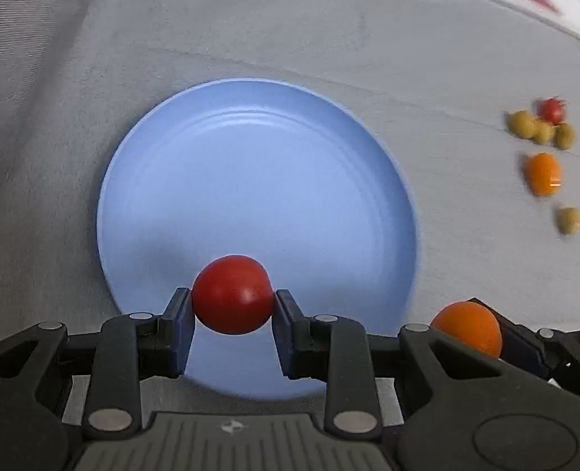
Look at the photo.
Question: For this image, determine the depth of the spot at pixel <474, 175>. Give it in centimetres. Reply in plain English.
Answer: From the viewpoint of this photo, the spot at pixel <474, 175> is 32.4 cm away.

Question: How much greater is the camera distance to the spot at pixel <156, 21> than to the spot at pixel <48, 82>? Give it in centimetres. Reply in plain English.
Answer: How much farther the spot at pixel <156, 21> is than the spot at pixel <48, 82> from the camera: 6.8 cm.

Question: Out of the spot at pixel <151, 108> and the spot at pixel <232, 404>, which one is the farther away? Reply in plain English.
Answer: Measured from the camera, the farther of the spot at pixel <151, 108> and the spot at pixel <232, 404> is the spot at pixel <151, 108>.

